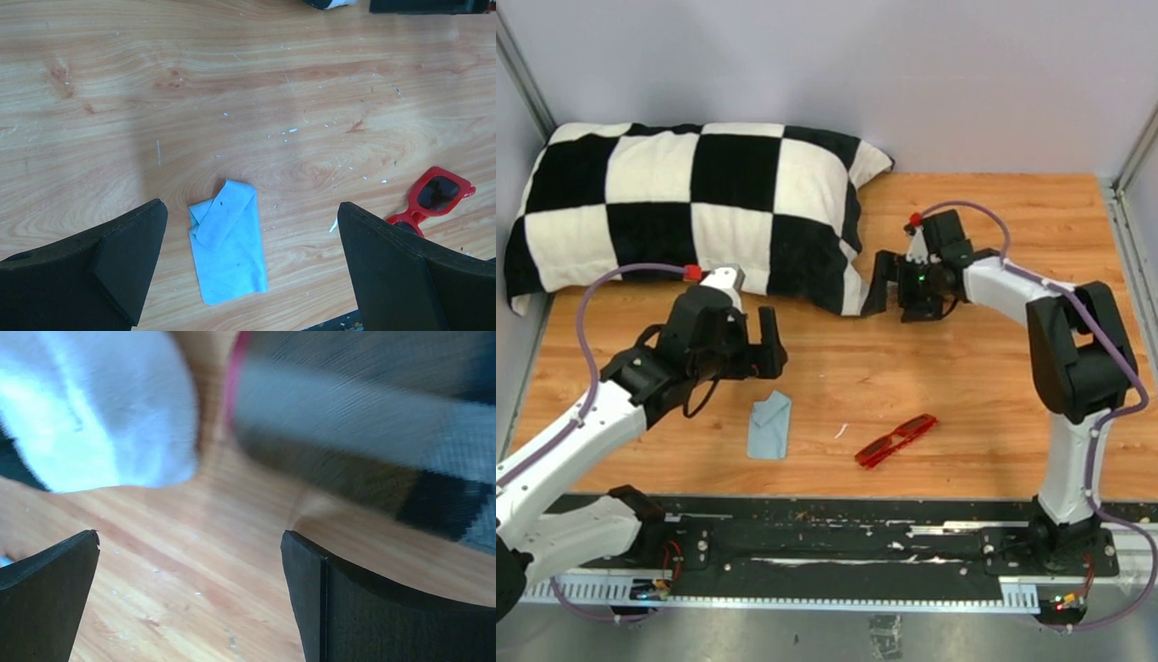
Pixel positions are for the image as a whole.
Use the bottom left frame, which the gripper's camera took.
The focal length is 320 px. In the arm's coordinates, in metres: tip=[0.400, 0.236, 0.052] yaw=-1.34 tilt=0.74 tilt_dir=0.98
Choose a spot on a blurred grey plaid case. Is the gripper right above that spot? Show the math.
Blurred grey plaid case: at (375, 413)
Going straight down, the gripper lands at: (217, 517)
Error right in the image ≈ 0.066 m
Error up in the image ≈ 0.057 m
Image right, in the arm's axes = (cos(yaw), sin(yaw)) = (cos(-1.34), sin(-1.34)) = (0.229, -0.973)
Image up, in the arm's axes = (-sin(yaw), cos(yaw)) = (0.973, 0.229)
Move = error right * image right + error up * image up = 0.066 * (0.229, -0.973) + 0.057 * (0.973, 0.229) = (0.071, -0.051) m
Target = tip + move = (0.400, 0.236) + (0.071, -0.051) = (0.471, 0.185) m
Length of the move = sqrt(0.071^2 + (-0.051)^2) = 0.087 m
Lined up (within 0.02 m)? 0.087 >= 0.02, so no
